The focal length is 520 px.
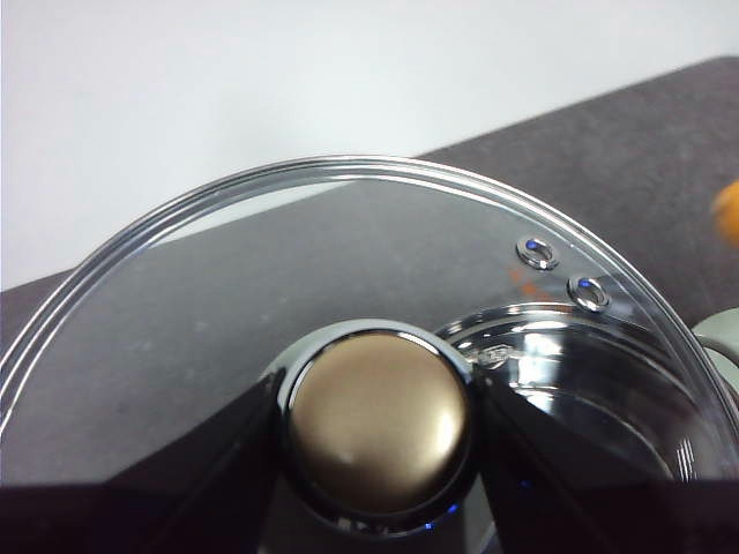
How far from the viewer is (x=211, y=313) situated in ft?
1.983

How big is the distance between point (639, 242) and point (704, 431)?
20.14 inches

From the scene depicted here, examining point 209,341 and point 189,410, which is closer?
point 189,410

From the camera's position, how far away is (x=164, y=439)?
0.496 metres

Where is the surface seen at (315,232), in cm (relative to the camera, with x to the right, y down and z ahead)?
(-7.1, -5.1, 59.5)

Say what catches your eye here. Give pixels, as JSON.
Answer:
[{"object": "glass lid", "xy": [232, 277]}]

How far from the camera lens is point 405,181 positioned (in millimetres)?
201

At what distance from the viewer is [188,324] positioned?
1.944 feet

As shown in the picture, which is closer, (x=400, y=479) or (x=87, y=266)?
(x=400, y=479)

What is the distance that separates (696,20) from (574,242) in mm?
886

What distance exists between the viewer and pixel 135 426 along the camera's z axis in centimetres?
50.8

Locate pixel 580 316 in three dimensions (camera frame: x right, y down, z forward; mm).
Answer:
(74, 14, 193)

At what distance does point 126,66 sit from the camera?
0.625m

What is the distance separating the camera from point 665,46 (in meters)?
0.856

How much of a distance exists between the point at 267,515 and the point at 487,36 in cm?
76.8

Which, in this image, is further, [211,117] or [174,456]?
[211,117]

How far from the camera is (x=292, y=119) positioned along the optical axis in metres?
0.729

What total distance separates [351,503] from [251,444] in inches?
0.87
